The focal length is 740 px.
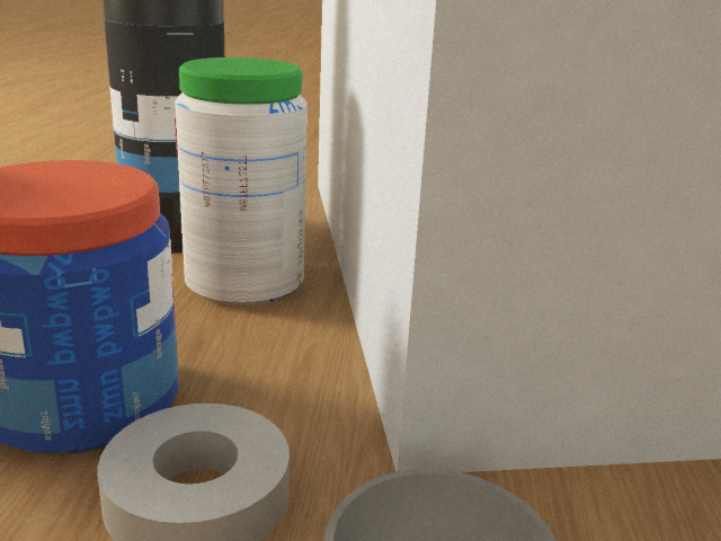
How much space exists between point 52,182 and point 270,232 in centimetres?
14.0

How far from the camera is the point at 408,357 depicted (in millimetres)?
286

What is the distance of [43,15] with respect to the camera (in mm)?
1869

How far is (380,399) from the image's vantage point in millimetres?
348

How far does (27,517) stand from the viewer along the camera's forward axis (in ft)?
0.907

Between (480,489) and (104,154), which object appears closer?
(480,489)

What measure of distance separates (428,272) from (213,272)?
193mm

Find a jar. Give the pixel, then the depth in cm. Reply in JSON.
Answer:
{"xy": [242, 178], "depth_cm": 40.5}

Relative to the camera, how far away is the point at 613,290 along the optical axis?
11.25 inches

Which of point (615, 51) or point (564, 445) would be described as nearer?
point (615, 51)

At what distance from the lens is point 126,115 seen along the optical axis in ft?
1.572

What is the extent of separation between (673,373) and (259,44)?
1384 mm

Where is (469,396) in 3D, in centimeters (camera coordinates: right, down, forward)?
(4.4, 5.0, 29.7)

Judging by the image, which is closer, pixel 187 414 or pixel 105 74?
pixel 187 414

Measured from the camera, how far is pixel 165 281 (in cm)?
31.4

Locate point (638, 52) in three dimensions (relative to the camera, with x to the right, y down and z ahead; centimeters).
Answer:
(9.3, -7.3, 24.9)

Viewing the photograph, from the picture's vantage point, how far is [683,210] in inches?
10.85

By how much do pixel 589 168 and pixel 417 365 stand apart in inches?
3.83
